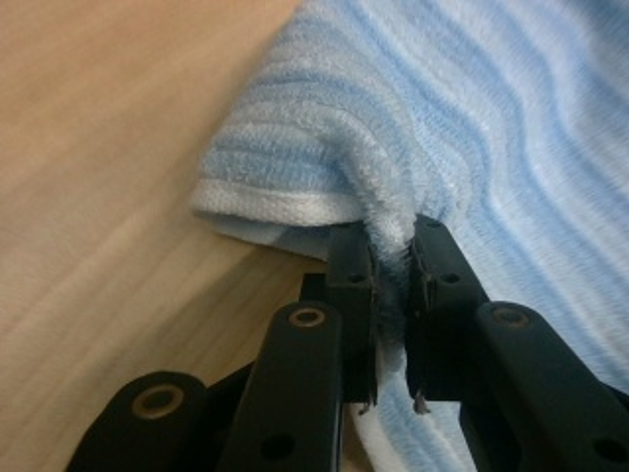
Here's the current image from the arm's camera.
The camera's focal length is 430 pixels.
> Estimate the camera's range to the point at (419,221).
Around 10.1 centimeters
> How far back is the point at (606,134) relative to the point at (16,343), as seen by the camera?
Around 4.2 centimeters
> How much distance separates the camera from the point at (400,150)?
Around 9.8 centimeters
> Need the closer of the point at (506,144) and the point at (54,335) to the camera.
The point at (54,335)
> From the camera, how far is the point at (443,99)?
Around 12.4 centimeters
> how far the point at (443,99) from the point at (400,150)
Around 3.8 centimeters
